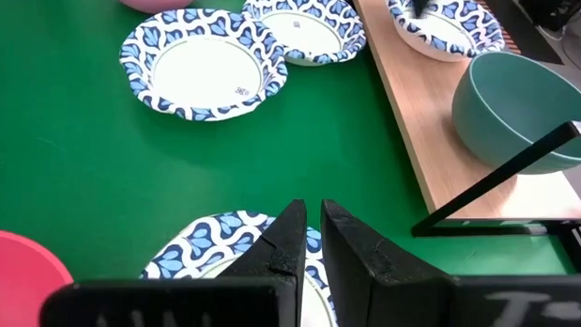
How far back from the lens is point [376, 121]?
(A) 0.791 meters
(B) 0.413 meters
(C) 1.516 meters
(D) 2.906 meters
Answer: B
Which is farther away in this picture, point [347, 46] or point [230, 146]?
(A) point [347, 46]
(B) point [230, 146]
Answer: A
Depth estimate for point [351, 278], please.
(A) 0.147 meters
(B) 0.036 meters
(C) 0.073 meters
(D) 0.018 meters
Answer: C
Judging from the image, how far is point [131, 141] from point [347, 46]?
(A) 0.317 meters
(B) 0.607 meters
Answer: A
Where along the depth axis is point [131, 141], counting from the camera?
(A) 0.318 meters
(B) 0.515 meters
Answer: A
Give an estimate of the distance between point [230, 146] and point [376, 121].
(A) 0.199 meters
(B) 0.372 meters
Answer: A
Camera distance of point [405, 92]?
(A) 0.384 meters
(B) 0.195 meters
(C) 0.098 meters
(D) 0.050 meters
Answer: A
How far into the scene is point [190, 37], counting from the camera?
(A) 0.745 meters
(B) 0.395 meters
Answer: B
